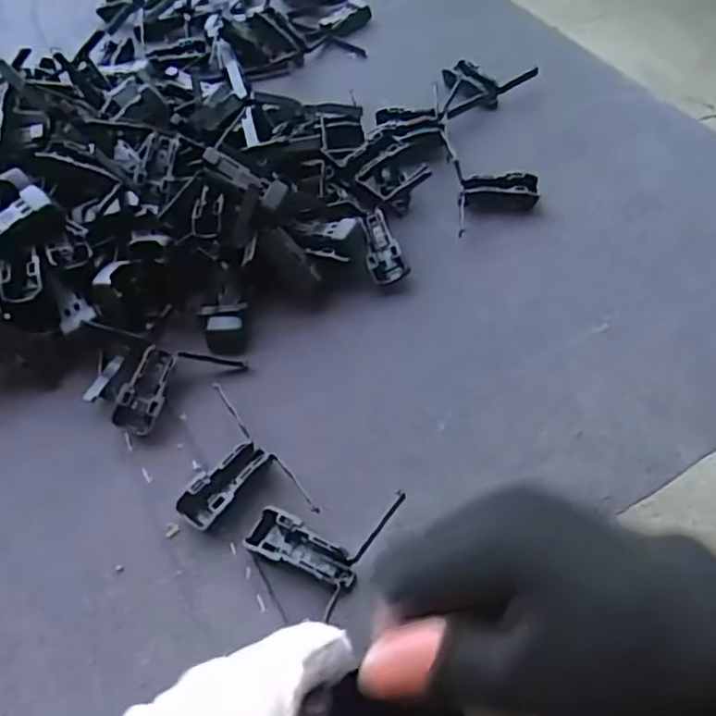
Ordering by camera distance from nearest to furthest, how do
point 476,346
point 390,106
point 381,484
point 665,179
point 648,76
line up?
point 381,484
point 476,346
point 665,179
point 390,106
point 648,76

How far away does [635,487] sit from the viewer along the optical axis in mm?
313

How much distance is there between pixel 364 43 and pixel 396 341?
29.9 cm

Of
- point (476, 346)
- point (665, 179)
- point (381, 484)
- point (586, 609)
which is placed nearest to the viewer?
point (586, 609)

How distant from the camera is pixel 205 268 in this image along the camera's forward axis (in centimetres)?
37.3

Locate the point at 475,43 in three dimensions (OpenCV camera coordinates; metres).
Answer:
(0.092, -0.246, 0.526)

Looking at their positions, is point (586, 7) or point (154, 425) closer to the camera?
point (154, 425)

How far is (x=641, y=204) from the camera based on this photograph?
16.35 inches

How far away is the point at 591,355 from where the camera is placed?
0.355 meters

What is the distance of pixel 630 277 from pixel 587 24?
1.285m

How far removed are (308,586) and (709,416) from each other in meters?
0.210

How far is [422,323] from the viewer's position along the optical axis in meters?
0.370

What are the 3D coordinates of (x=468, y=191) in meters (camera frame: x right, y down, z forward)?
(0.068, -0.103, 0.417)

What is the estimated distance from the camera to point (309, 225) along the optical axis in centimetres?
39.2

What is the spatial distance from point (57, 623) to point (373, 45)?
0.462 meters

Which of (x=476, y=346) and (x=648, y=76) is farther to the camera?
(x=648, y=76)

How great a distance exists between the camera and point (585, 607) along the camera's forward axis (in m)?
0.197

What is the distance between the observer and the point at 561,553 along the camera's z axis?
0.697 feet

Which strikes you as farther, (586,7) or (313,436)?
(586,7)

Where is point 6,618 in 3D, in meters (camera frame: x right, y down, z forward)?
(-0.151, 0.112, 0.290)

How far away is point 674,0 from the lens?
1.424 meters

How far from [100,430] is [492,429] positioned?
19.6 centimetres

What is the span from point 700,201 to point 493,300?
6.04 inches
